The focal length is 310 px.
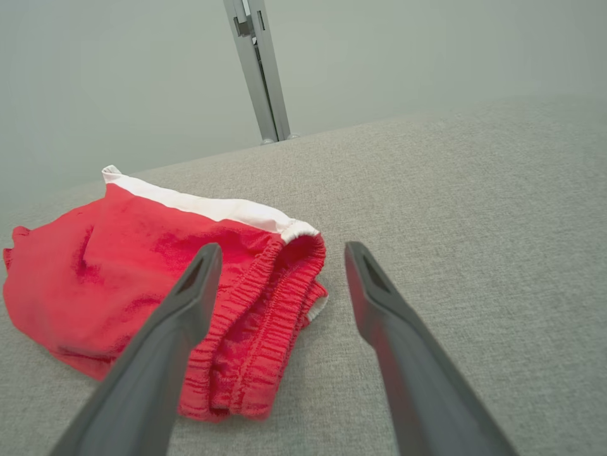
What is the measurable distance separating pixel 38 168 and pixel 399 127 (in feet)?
3.05

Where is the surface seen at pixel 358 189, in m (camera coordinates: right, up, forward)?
(0.048, 0.033, 0.281)

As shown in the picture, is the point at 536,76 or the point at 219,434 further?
the point at 536,76

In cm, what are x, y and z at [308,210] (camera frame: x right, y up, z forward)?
(0.5, 1.4, 26.9)

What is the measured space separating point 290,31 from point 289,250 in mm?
601

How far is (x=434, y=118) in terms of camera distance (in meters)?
0.38

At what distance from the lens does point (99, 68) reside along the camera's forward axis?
0.64 metres

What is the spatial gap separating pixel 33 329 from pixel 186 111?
0.64 metres

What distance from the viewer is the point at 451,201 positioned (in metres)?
0.25

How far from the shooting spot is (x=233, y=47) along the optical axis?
0.64m

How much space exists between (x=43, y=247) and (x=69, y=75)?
624 millimetres

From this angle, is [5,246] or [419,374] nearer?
[419,374]

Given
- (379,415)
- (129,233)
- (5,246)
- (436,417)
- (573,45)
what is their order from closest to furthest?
(436,417) → (379,415) → (129,233) → (5,246) → (573,45)

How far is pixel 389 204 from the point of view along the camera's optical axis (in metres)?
0.26

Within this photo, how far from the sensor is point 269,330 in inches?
6.19

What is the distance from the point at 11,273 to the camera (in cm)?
22.0

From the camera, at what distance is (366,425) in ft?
0.48

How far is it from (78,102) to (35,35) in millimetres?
152

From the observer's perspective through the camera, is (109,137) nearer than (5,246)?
No

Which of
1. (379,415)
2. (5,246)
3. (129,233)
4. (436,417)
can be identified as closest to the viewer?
(436,417)

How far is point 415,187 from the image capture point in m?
0.27

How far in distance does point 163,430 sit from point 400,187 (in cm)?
25.2

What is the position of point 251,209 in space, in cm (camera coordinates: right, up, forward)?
(-3.5, 1.2, 20.6)
